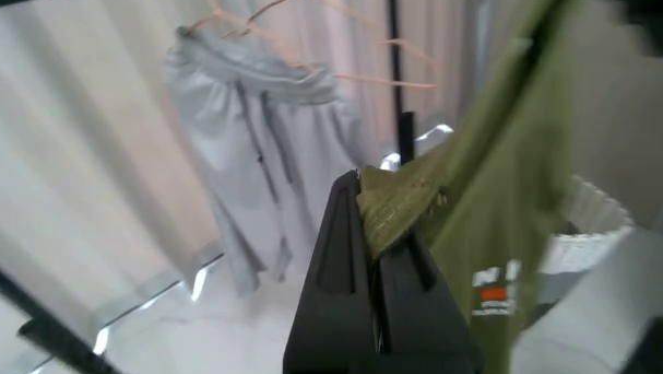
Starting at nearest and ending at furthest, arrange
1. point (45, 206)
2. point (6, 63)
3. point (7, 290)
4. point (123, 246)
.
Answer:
point (7, 290) → point (6, 63) → point (45, 206) → point (123, 246)

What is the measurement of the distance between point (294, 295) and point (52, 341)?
0.889 meters

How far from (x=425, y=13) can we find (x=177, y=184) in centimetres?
128.1

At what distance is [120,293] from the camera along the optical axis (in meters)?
1.330

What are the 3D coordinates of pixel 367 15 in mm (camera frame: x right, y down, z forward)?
(144, -675, 1405)

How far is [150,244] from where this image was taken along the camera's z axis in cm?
129.5

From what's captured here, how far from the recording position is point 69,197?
108.1 centimetres

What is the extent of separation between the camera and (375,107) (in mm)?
1632

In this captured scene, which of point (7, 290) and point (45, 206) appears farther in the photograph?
point (45, 206)

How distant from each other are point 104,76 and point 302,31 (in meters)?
0.655

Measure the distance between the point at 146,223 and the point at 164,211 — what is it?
0.080 m

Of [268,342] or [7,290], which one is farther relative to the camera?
[268,342]

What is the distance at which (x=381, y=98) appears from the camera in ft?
5.363

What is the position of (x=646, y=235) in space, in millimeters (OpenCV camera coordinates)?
(1146, 177, 1278)

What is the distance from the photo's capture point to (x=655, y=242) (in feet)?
4.106

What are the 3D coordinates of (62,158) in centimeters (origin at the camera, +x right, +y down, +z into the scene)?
(-78.5, -8.5, 102.5)

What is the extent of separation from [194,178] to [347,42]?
78.4 cm

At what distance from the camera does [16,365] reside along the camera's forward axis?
1217 millimetres

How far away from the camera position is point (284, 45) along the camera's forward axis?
1260 mm

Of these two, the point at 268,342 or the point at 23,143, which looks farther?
the point at 268,342

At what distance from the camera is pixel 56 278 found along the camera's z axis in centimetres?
117.1

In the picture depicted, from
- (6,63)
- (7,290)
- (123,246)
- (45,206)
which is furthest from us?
(123,246)

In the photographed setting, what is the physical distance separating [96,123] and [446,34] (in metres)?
1.527
